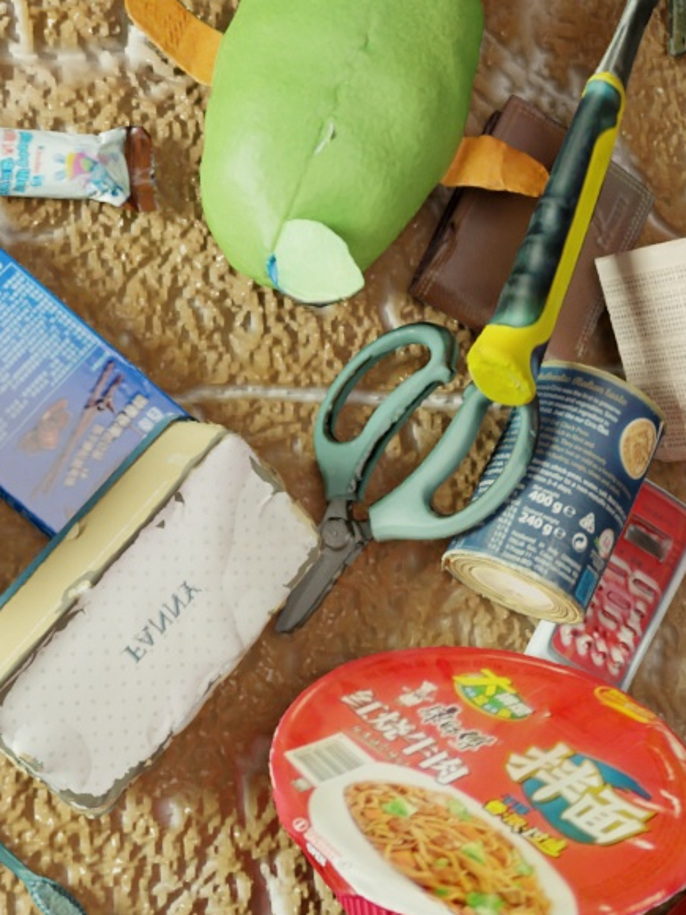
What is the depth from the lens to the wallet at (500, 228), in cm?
75.8
